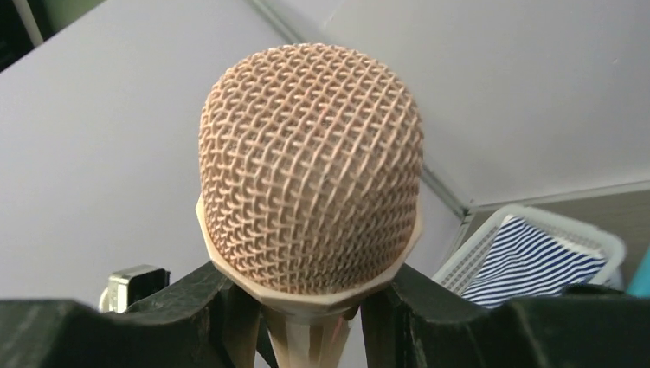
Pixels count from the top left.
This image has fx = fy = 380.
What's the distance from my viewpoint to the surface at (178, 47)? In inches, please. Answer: approx. 30.4 inches
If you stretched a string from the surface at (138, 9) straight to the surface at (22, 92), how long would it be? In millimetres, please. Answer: approx. 268 millimetres
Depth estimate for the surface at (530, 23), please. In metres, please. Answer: approx. 0.590 metres
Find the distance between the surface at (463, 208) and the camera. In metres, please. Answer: approx. 1.023 metres
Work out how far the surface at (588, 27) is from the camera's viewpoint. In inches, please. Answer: approx. 21.6 inches
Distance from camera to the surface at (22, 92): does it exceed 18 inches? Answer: yes
